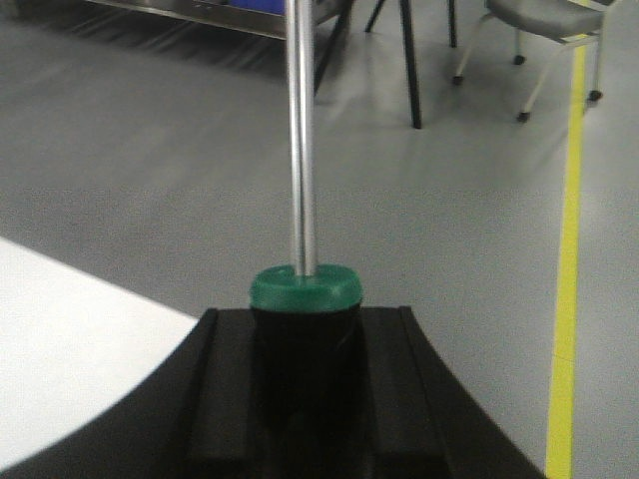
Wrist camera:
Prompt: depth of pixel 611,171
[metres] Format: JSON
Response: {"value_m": 2.02}

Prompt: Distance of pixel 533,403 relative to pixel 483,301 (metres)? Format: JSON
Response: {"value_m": 0.33}

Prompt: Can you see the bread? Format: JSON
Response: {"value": false}

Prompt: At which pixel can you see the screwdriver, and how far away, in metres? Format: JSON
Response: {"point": [302, 150], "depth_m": 0.10}

